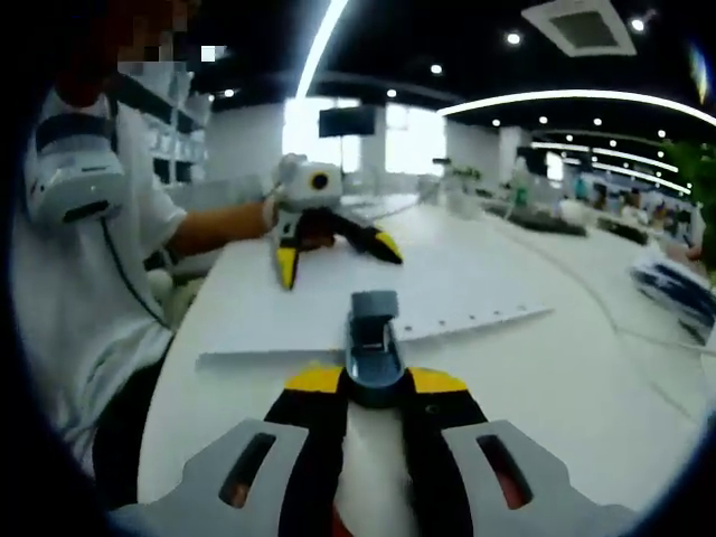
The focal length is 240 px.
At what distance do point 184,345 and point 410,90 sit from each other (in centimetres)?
491.7

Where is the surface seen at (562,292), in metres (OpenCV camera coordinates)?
(0.215, 0.036, 0.203)

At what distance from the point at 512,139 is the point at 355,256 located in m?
6.362

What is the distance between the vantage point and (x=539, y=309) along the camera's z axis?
0.178 meters

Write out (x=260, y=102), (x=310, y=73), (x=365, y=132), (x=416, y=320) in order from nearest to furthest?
1. (x=416, y=320)
2. (x=365, y=132)
3. (x=310, y=73)
4. (x=260, y=102)

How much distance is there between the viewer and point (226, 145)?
3650 millimetres

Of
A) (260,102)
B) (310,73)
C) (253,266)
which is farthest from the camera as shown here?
(260,102)

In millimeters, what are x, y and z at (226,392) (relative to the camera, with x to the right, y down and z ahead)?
(-83, 75, 102)

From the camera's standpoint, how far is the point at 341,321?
0.177 metres

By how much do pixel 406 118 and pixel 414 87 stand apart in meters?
0.950

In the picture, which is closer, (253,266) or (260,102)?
(253,266)

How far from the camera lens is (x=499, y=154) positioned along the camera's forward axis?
523.8cm

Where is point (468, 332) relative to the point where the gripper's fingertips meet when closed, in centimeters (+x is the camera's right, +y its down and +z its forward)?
(6.0, -0.2, 3.2)

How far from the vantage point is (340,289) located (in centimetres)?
22.7

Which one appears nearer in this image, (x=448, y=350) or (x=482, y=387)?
(x=482, y=387)

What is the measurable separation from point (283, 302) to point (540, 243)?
47.3 centimetres

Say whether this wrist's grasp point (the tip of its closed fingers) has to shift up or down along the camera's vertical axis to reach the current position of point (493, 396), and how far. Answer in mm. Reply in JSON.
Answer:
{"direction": "down", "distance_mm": 19}

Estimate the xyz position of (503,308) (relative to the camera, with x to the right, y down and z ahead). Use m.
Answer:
(0.118, 0.042, 0.186)

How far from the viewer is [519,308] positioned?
183mm

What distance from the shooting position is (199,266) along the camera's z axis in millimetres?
1027

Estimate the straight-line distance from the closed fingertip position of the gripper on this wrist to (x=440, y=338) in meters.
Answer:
0.047

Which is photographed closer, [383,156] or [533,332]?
[533,332]

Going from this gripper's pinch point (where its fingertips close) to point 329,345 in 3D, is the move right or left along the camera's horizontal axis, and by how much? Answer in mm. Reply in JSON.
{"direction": "left", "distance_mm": 39}

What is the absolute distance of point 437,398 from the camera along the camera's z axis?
0.250 ft

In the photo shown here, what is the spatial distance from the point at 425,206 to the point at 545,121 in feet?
18.860

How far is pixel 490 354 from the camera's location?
0.135 metres

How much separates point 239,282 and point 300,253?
0.350 feet
